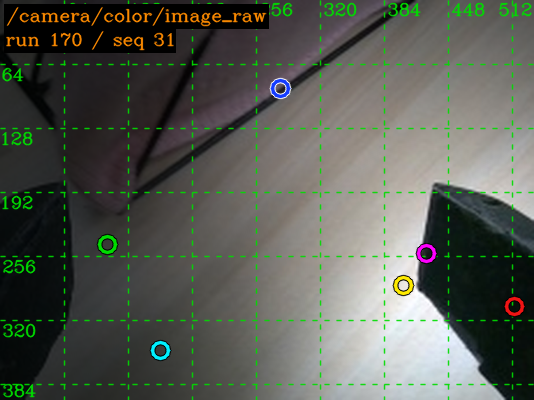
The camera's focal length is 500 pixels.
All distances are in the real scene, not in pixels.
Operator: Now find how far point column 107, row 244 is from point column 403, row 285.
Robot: Approx. 0.11 m
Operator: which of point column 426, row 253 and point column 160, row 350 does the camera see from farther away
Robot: Point column 160, row 350
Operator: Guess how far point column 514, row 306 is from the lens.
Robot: Approx. 0.08 m
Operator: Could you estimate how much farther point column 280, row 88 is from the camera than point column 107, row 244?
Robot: Approx. 0.04 m
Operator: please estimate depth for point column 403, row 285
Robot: Approx. 0.20 m
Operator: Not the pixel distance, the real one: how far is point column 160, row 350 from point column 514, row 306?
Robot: Approx. 0.12 m
